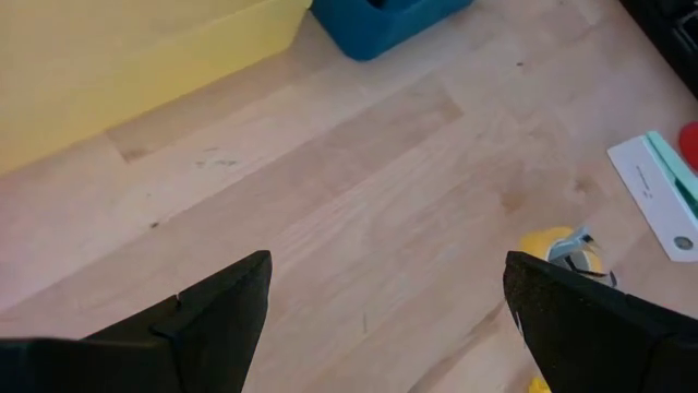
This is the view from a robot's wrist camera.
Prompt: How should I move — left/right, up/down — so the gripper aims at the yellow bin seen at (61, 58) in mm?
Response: Along its own axes, the gripper should go toward the yellow bin by 209 millimeters to the left and 65 millimeters up.

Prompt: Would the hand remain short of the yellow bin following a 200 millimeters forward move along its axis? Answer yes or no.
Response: no

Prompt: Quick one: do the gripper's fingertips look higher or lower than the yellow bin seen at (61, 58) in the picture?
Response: The gripper's fingertips are lower in the picture.

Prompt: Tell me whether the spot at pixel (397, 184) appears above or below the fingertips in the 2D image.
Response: In the 2D image, the spot at pixel (397, 184) is above the fingertips.

